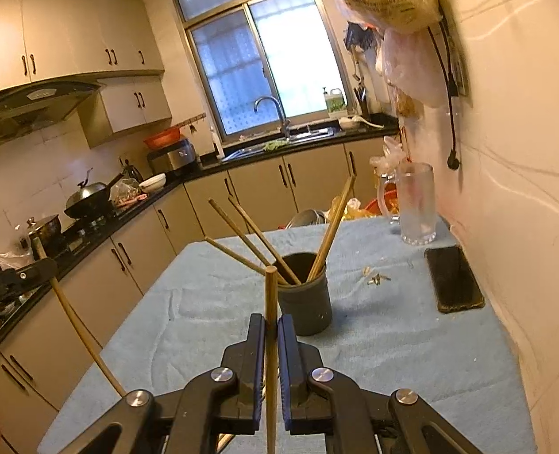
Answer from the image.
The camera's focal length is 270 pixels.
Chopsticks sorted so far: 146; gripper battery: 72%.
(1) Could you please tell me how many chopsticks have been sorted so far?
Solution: So far, 146 chopsticks have been sorted.
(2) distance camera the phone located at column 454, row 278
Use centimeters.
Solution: 37.5
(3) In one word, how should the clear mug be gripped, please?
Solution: Gently
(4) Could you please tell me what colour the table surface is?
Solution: Blue-grey
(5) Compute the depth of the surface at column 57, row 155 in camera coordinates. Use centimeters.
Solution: 129.1
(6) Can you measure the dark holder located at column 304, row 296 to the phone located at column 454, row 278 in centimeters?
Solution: 25.8
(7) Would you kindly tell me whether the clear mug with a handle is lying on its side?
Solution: No, the clear mug is standing upright.
